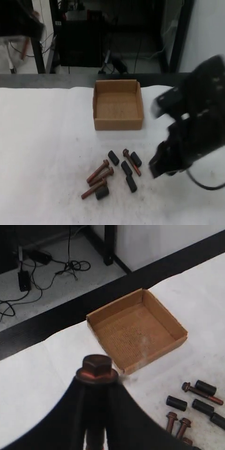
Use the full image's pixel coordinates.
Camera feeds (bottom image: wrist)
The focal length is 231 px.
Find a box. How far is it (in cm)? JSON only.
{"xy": [161, 316], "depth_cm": 52.0}
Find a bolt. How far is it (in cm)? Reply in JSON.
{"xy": [96, 367], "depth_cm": 10.3}
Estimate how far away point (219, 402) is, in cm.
42.7
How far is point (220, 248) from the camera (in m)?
0.65
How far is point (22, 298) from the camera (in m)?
1.51
